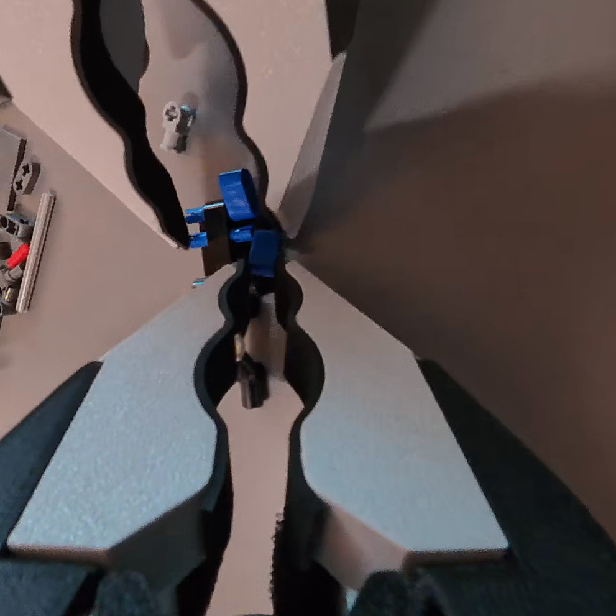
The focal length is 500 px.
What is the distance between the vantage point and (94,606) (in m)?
0.057

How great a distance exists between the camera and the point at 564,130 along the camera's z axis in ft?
0.436

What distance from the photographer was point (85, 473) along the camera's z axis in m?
0.070

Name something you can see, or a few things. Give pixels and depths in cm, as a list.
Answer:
- grey table (568, 300): 13.7 cm

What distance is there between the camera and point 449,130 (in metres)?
0.142

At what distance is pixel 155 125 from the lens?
177mm
